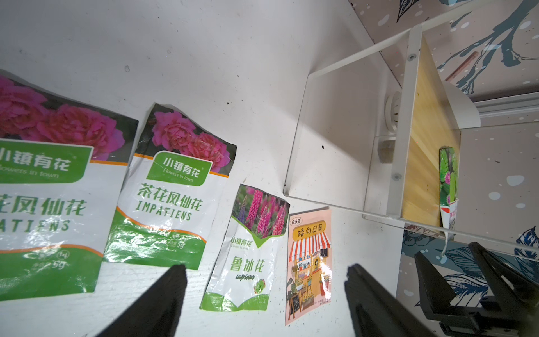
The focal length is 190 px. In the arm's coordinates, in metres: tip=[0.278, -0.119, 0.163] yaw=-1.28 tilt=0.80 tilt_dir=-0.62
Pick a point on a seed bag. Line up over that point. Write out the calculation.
Seed bag: pixel (182, 162)
Spot straight below the gripper: (182, 213)
Error right in the image ≈ 0.000 m
Error up in the image ≈ 0.052 m
Image right, in the arm's axes = (cos(yaw), sin(yaw)) = (cos(-1.28), sin(-1.28)) = (0.287, -0.958)
Image up, in the arm's axes = (-sin(yaw), cos(yaw)) = (0.958, 0.287)
Move = error right · image right + error up · image up = 0.000 · (0.287, -0.958) + 0.052 · (0.958, 0.287) = (0.050, 0.015) m
Target = tip + move = (0.278, -0.119) + (0.050, 0.015) = (0.328, -0.104) m
Distance to move = √(0.050² + 0.015²) = 0.052 m
Lined up before the move (within 0.02 m)? 0.052 ≥ 0.02, so no
